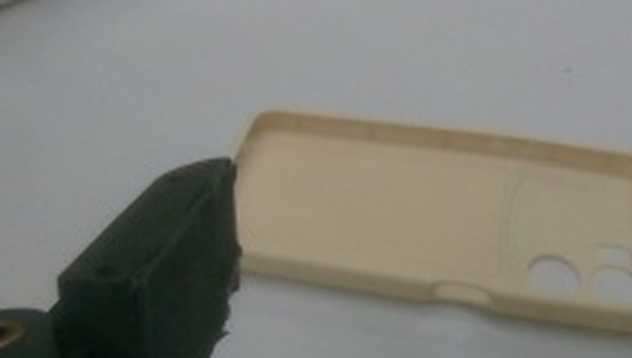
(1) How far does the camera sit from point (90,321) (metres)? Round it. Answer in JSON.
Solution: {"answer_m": 0.07}
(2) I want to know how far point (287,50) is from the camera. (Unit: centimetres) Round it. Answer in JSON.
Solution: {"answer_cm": 32}
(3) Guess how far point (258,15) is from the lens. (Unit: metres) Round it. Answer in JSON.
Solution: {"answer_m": 0.34}
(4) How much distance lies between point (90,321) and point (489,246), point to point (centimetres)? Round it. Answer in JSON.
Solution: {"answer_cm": 17}
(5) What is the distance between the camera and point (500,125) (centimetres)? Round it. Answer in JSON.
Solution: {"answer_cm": 26}
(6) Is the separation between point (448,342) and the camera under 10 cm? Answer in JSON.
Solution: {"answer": false}
